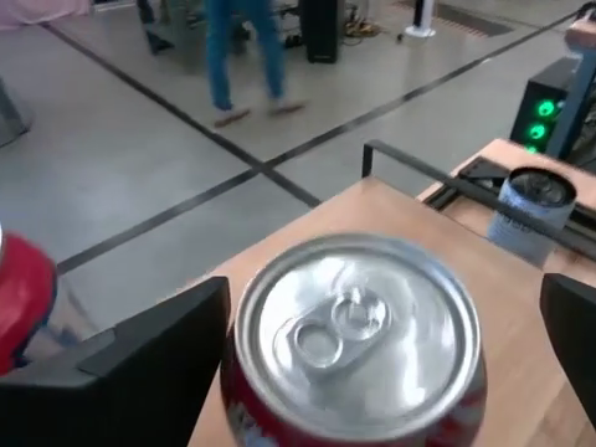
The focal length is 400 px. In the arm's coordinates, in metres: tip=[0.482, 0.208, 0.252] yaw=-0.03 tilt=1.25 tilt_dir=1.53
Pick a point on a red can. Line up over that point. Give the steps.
Red can: at (358, 335)
Spot straight below the gripper: (385, 296)
Gap right in the picture ≈ -0.007 m
Gap up in the picture ≈ -0.018 m
Picture right, in the arm's axes = (cos(yaw), sin(yaw)) = (cos(-0.03), sin(-0.03)) = (1.000, -0.030)
Picture up, in the arm's axes = (-sin(yaw), cos(yaw)) = (0.030, 1.000)
Move = gap right * picture right + gap up * picture up = -0.007 * (1.000, -0.030) + (-0.018) * (0.030, 1.000) = (-0.008, -0.018) m
Target = tip + move = (0.482, 0.208) + (-0.008, -0.018) = (0.474, 0.190) m
Length of the move = sqrt((-0.008)^2 + (-0.018)^2) = 0.01970 m
Lined up before moving (within 0.02 m)? 0.01970 < 0.02, so yes
